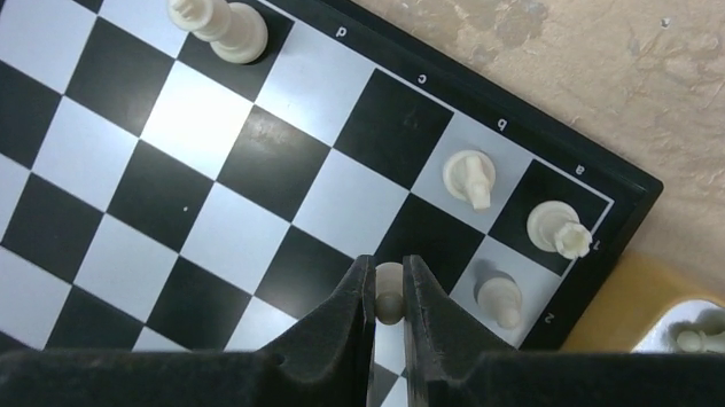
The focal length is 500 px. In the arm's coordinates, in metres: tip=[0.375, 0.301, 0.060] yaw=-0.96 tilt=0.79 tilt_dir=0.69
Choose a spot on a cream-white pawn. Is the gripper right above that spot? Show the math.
Cream-white pawn: at (390, 286)
Where the gripper would land: (396, 246)
Gap right in the picture ≈ 0.001 m
Gap up in the picture ≈ -0.004 m
Picture right, in the arm's axes = (cos(yaw), sin(yaw)) = (cos(-0.96), sin(-0.96)) = (0.574, -0.819)
Picture up, in the arm's axes = (-sin(yaw), cos(yaw)) = (0.819, 0.574)
Move = gap right × picture right + gap up × picture up = 0.001 × (0.574, -0.819) + (-0.004) × (0.819, 0.574) = (-0.003, -0.003) m
Target = tip + move = (0.375, 0.301) + (-0.003, -0.003) = (0.372, 0.298) m
Length of the move = √((-0.003)² + (-0.003)²) = 0.004 m
Lined up (within 0.02 m)? 0.004 < 0.02, so yes
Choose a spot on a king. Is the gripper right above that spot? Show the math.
King: at (220, 24)
Where the gripper would land: (396, 246)
Gap right in the picture ≈ -0.048 m
Gap up in the picture ≈ 0.070 m
Picture right, in the arm's axes = (cos(yaw), sin(yaw)) = (cos(-0.96), sin(-0.96)) = (0.574, -0.819)
Picture up, in the arm's axes = (-sin(yaw), cos(yaw)) = (0.819, 0.574)
Move = gap right × picture right + gap up × picture up = -0.048 × (0.574, -0.819) + 0.070 × (0.819, 0.574) = (0.030, 0.079) m
Target = tip + move = (0.375, 0.301) + (0.030, 0.079) = (0.405, 0.380) m
Length of the move = √(0.030² + 0.079²) = 0.085 m
Lined up (within 0.02 m)? 0.085 ≥ 0.02, so no
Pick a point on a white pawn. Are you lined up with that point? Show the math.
White pawn: at (500, 296)
Where the gripper would land: (396, 246)
Gap right in the picture ≈ 0.038 m
Gap up in the picture ≈ -0.018 m
Picture right, in the arm's axes = (cos(yaw), sin(yaw)) = (cos(-0.96), sin(-0.96)) = (0.574, -0.819)
Picture up, in the arm's axes = (-sin(yaw), cos(yaw)) = (0.819, 0.574)
Move = gap right × picture right + gap up × picture up = 0.038 × (0.574, -0.819) + (-0.018) × (0.819, 0.574) = (0.007, -0.041) m
Target = tip + move = (0.375, 0.301) + (0.007, -0.041) = (0.382, 0.260) m
Length of the move = √(0.007² + (-0.041)²) = 0.042 m
Lined up (within 0.02 m)? 0.042 ≥ 0.02, so no
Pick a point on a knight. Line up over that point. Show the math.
Knight: at (470, 175)
Where the gripper would land: (396, 246)
Gap right in the picture ≈ 0.025 m
Gap up in the picture ≈ 0.025 m
Picture right, in the arm's axes = (cos(yaw), sin(yaw)) = (cos(-0.96), sin(-0.96)) = (0.574, -0.819)
Picture up, in the arm's axes = (-sin(yaw), cos(yaw)) = (0.819, 0.574)
Move = gap right × picture right + gap up × picture up = 0.025 × (0.574, -0.819) + 0.025 × (0.819, 0.574) = (0.035, -0.006) m
Target = tip + move = (0.375, 0.301) + (0.035, -0.006) = (0.410, 0.295) m
Length of the move = √(0.035² + (-0.006)²) = 0.036 m
Lined up to begin with (within 0.02 m)? 0.036 ≥ 0.02, so no
